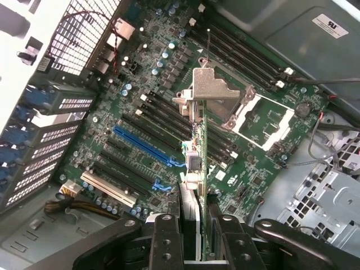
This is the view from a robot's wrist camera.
From the viewpoint of this photo, the silver metal bracket at pixel (212, 92) is 0.123 m away.
The image puts the spot at (218, 169) at a depth of 0.331 m.
Checking the spot at (116, 188) against the spot at (308, 248), the farther from the camera turns out to be the spot at (116, 188).
Measured from the camera, the farther of the spot at (253, 34) and the spot at (115, 8) is the spot at (253, 34).
The camera is separated from the spot at (303, 242) by 0.087 m.
